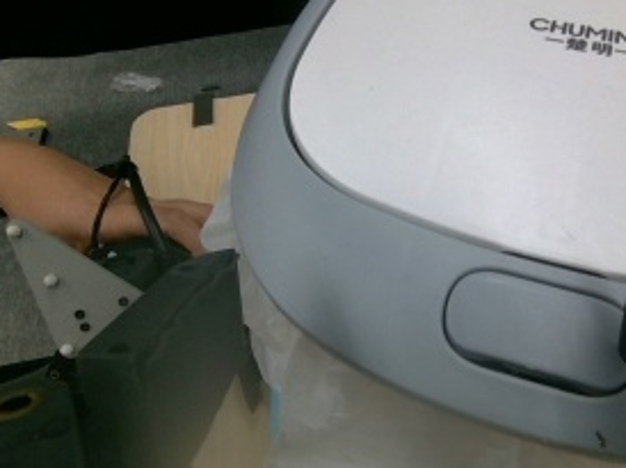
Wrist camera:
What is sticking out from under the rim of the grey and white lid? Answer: A pale, thin plastic bag or liner.
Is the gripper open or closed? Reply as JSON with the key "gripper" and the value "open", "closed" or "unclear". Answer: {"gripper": "unclear"}
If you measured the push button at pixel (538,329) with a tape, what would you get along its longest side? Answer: 3.7 cm
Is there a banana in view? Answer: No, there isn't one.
